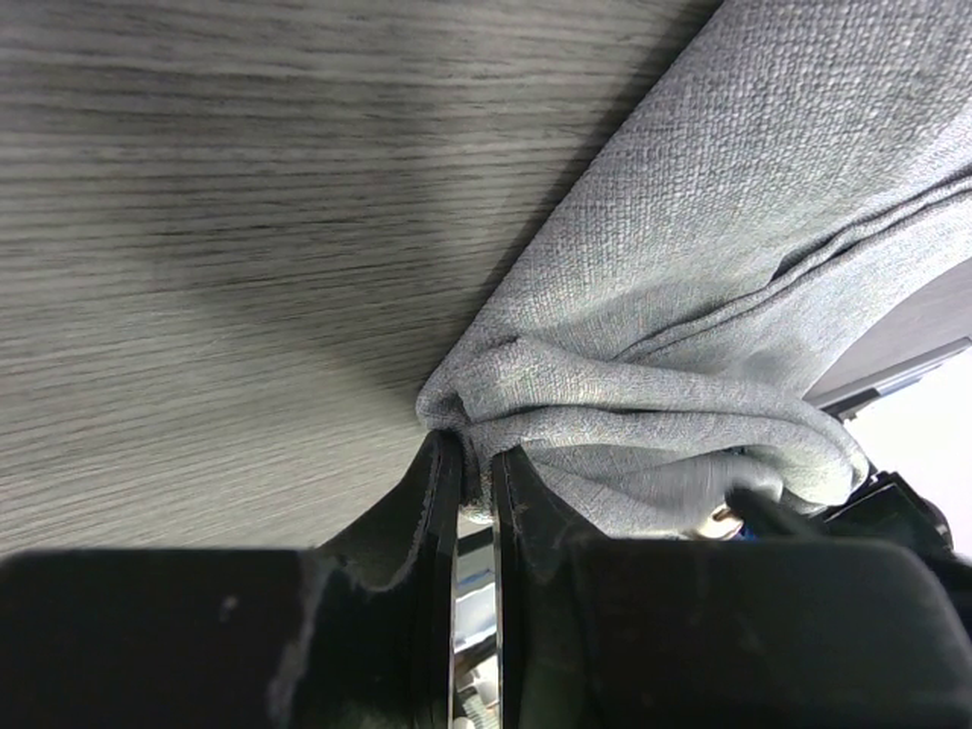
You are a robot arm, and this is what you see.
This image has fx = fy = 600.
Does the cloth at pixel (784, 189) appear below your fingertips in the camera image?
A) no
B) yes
A
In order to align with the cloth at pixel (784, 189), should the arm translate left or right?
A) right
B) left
A
